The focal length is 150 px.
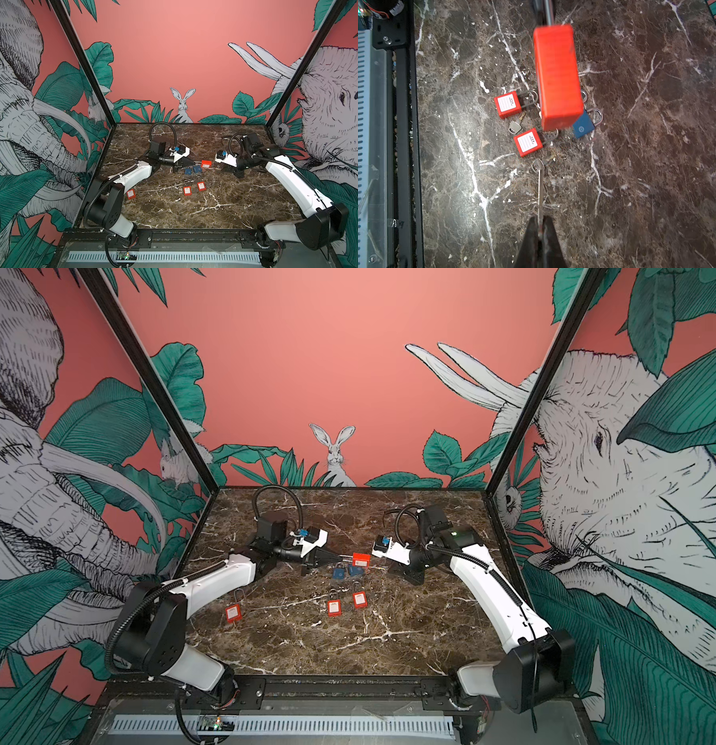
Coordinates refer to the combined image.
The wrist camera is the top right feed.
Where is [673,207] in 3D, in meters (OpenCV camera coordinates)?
(0.263, 0.132, 0.284)

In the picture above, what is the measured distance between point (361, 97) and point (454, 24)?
240 millimetres

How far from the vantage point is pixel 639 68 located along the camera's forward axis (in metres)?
0.341

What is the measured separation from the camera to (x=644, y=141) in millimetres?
309

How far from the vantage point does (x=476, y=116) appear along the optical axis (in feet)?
1.022

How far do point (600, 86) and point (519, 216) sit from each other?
0.988ft

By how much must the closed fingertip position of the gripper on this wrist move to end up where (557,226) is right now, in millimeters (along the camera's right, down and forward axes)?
(37, 107, 180)

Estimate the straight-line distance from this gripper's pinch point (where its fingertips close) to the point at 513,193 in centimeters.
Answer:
20.2

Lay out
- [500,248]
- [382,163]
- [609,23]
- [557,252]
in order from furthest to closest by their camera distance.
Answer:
[609,23]
[382,163]
[500,248]
[557,252]

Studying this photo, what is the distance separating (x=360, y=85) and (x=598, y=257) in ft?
1.846

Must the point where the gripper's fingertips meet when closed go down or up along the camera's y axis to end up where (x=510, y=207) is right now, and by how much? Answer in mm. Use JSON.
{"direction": "down", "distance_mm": 75}

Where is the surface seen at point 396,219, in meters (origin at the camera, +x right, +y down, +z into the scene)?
(-0.252, 0.144, 0.270)

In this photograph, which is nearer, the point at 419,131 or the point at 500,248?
the point at 500,248

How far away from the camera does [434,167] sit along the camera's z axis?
29.0cm

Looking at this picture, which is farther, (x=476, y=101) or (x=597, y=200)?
(x=476, y=101)

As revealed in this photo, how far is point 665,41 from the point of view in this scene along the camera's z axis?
35.7 cm

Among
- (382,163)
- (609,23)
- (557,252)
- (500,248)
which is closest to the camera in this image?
(557,252)

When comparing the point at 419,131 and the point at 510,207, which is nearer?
the point at 510,207

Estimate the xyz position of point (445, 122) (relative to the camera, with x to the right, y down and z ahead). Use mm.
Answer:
(-185, -20, 308)

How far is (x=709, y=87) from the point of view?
33.5 cm

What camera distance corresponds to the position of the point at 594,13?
1.209ft

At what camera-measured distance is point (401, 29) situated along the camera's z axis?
0.336 m

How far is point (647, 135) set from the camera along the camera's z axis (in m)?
0.311

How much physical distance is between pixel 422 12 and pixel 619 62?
0.464 metres

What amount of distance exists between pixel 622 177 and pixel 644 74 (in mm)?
221

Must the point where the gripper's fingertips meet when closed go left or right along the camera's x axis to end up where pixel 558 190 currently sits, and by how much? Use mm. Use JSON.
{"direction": "right", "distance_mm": 42}

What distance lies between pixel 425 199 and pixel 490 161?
13.3cm
